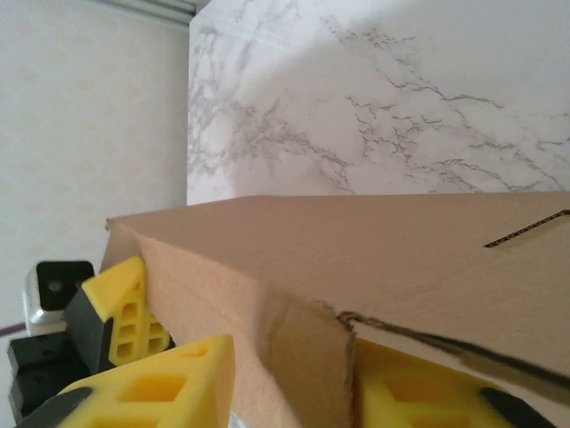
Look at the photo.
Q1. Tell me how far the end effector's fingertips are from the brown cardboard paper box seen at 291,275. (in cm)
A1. I estimate 2cm.

